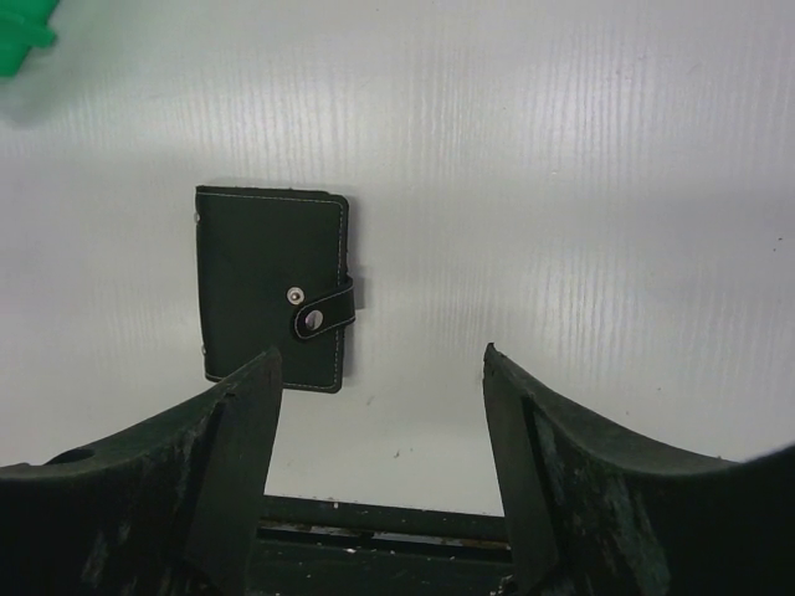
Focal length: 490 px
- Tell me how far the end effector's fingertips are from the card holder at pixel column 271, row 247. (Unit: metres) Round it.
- Roughly 0.12 metres
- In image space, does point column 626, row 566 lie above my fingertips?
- Nope
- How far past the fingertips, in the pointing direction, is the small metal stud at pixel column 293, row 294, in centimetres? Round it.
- Roughly 8 centimetres
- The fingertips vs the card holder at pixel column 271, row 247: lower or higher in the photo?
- Lower
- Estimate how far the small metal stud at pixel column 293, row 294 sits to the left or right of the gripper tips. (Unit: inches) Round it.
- Left: 2 inches
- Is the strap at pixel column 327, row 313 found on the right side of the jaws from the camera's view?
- Nope
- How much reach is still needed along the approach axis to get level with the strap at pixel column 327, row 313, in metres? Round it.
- Roughly 0.07 metres
